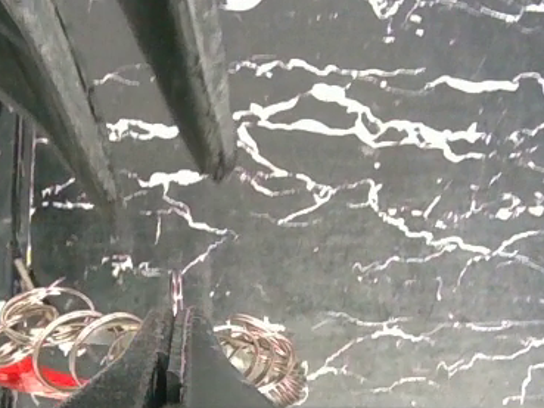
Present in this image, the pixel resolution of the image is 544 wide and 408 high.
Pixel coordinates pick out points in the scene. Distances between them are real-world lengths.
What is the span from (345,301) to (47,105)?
0.849ft

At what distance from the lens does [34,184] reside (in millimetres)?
361

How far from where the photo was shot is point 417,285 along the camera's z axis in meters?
0.373

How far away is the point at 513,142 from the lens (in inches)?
16.79

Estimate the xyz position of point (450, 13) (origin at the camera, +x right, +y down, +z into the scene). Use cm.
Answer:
(12.2, -13.1, 46.6)

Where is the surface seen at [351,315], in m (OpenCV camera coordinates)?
(0.043, 0.063, 0.358)

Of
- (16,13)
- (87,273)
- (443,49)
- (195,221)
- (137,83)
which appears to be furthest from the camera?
(443,49)

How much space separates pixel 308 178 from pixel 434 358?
0.411 ft

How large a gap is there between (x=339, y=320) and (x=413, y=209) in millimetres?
85

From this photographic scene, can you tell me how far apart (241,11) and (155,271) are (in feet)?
0.634

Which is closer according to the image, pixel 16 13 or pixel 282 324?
pixel 16 13

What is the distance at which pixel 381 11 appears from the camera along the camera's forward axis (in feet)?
1.499

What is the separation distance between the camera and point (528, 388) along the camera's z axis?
357 millimetres

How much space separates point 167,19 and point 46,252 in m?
0.248

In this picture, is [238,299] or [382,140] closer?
[238,299]

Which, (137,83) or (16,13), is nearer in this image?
(16,13)

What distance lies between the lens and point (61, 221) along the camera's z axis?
35.4cm

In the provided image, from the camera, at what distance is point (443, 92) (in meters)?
0.435

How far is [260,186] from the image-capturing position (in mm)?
384

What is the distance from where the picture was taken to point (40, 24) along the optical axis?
0.115 meters

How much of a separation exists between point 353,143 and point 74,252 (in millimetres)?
182

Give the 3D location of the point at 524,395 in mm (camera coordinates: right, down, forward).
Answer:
(136, 105, 355)

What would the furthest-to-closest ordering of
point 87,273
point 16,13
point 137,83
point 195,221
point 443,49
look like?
1. point 443,49
2. point 137,83
3. point 195,221
4. point 87,273
5. point 16,13
